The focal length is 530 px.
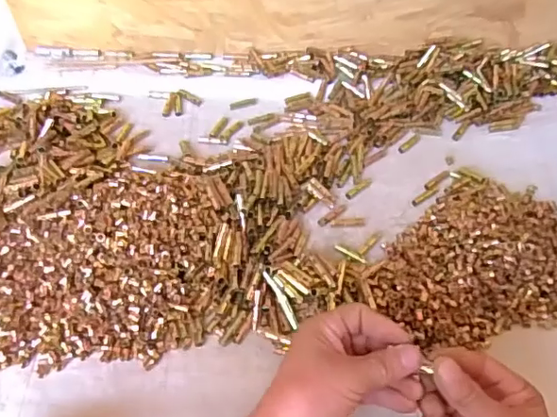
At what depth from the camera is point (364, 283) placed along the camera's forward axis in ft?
1.88

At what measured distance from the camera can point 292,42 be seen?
2.633ft

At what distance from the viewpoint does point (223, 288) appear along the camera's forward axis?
558 mm

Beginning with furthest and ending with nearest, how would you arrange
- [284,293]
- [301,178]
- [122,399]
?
[301,178] → [284,293] → [122,399]

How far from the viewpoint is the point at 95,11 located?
76.4cm

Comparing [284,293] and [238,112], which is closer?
[284,293]

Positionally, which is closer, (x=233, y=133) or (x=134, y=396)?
(x=134, y=396)

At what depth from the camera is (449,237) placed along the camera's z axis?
0.60m

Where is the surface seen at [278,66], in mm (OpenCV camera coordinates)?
(1, -217, 802)

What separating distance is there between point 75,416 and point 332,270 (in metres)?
0.28

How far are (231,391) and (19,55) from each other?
63.3 centimetres

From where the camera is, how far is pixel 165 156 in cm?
71.0

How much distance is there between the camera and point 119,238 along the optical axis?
573 mm

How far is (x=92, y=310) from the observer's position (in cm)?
53.2

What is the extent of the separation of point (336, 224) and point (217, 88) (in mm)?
299

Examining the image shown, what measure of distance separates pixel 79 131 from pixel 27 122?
0.228ft

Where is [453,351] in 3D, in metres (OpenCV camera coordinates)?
(0.136, 0.110, 0.416)

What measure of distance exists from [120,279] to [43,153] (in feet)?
0.74

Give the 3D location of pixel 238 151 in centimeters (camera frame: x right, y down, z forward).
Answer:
(-5.3, -7.6, 70.1)

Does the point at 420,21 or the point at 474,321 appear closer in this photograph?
the point at 474,321

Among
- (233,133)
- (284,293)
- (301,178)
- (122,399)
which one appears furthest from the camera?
(233,133)

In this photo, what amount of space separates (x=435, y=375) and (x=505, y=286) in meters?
0.21

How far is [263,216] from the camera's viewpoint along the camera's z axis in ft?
2.03
